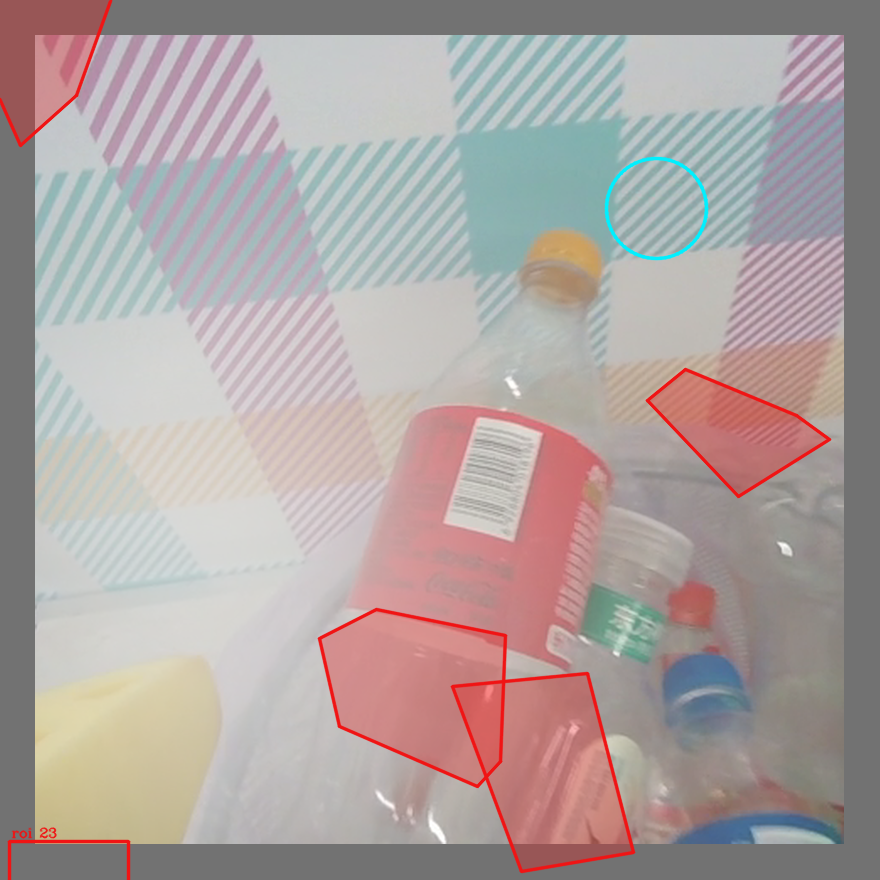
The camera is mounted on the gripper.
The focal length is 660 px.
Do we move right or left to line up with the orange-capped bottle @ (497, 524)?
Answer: I'm going with left.
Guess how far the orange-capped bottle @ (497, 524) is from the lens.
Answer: Its depth is about 0.181m.
